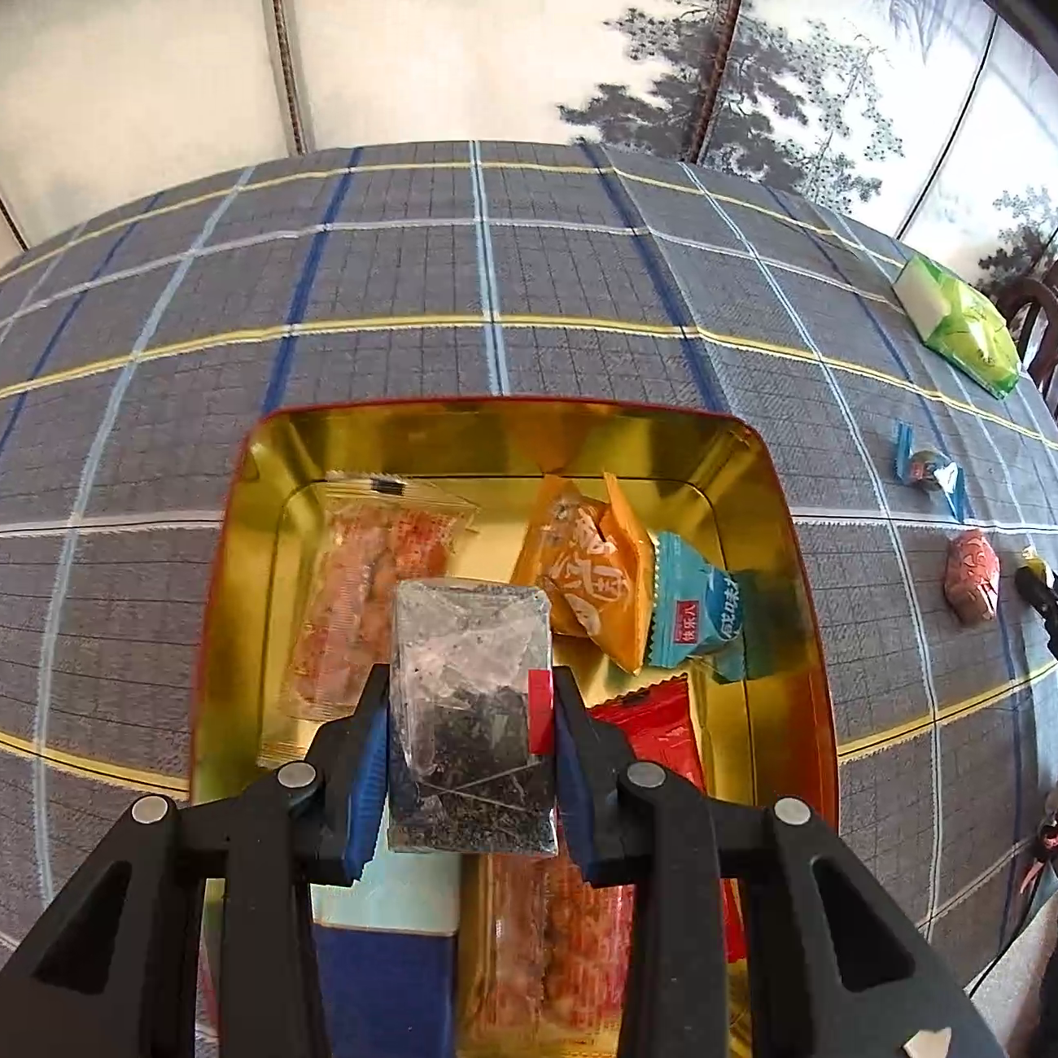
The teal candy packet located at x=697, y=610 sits 14.3 centimeters from the camera.
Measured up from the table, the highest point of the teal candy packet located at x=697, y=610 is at 3.5 centimeters.
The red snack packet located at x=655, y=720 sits 15.1 centimeters from the camera.
